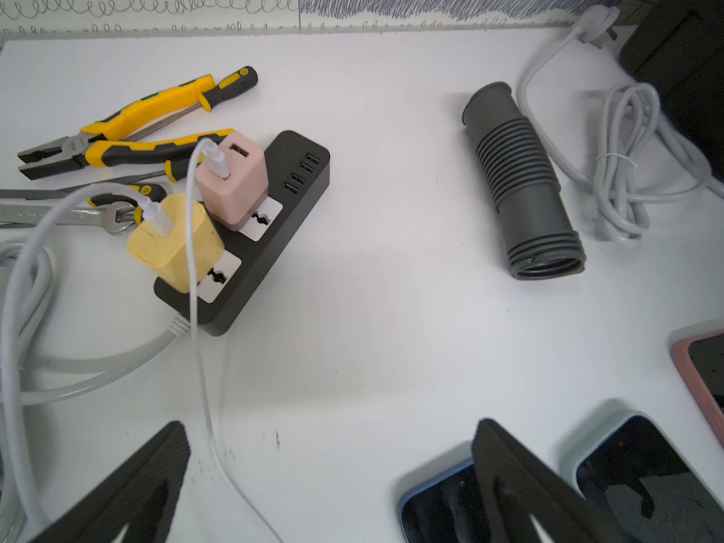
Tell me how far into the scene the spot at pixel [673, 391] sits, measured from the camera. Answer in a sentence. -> The distance from the camera to the spot at pixel [673, 391] is 0.242 m.
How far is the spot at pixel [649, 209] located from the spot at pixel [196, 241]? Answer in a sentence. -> The distance from the spot at pixel [649, 209] to the spot at pixel [196, 241] is 0.382 m.
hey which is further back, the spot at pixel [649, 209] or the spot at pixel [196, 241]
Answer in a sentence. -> For the spot at pixel [649, 209] versus the spot at pixel [196, 241], the deeper object is the spot at pixel [649, 209].
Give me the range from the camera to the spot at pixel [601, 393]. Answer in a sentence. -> The distance from the camera to the spot at pixel [601, 393] is 0.234 m.
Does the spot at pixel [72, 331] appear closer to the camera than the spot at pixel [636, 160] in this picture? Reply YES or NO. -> YES
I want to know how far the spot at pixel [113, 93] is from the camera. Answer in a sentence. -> The distance from the camera to the spot at pixel [113, 93] is 0.278 m.
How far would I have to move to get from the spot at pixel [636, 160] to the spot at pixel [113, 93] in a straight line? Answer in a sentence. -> distance from the spot at pixel [636, 160] to the spot at pixel [113, 93] is roughly 0.523 m
